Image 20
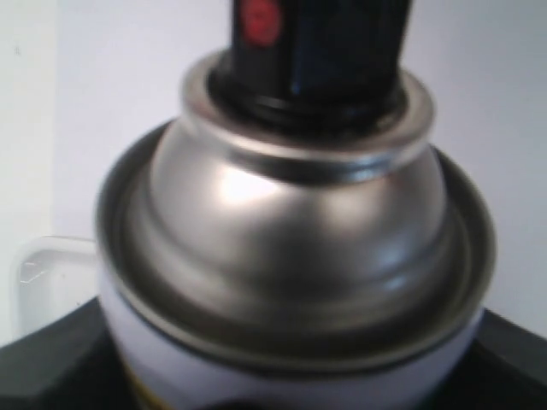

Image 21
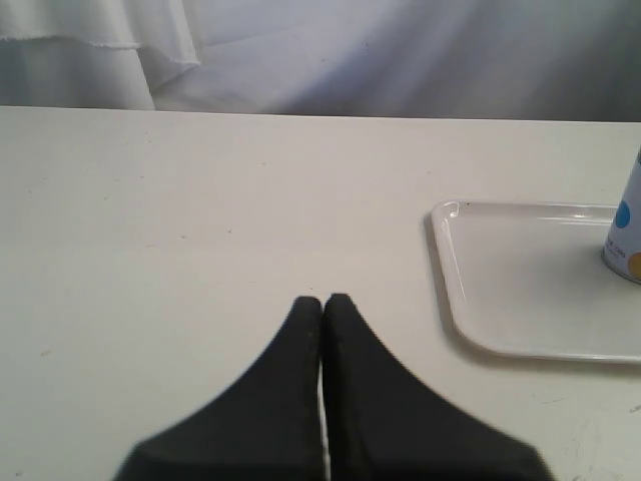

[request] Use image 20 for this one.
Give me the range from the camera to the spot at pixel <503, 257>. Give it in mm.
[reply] 164
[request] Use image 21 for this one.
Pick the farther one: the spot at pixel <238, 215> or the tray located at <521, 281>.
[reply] spot at pixel <238, 215>
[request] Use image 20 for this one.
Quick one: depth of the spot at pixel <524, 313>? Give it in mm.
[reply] 167
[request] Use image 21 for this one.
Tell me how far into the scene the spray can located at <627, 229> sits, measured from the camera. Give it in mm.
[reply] 381
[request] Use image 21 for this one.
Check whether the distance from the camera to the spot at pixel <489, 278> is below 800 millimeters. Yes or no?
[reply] yes
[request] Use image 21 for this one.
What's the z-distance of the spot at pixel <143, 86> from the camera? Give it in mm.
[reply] 876
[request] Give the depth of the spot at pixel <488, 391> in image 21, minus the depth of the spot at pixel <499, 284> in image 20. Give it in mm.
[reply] 146
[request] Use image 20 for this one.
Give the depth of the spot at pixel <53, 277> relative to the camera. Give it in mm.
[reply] 220
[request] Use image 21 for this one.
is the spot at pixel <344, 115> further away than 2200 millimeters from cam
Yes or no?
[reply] no
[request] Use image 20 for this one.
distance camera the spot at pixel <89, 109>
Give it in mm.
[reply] 195
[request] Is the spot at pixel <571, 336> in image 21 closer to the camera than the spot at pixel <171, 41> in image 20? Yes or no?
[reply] no
